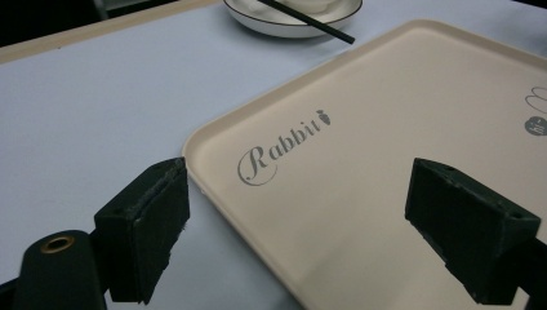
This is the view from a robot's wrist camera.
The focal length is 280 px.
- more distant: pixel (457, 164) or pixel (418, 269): Pixel (457, 164)
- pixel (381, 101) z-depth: 27.3 centimeters
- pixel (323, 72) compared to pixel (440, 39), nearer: Pixel (323, 72)
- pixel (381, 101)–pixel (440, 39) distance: 17.4 centimeters
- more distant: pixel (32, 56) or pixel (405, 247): Pixel (32, 56)
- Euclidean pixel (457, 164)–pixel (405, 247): 9.4 centimeters
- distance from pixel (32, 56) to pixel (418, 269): 43.3 centimeters
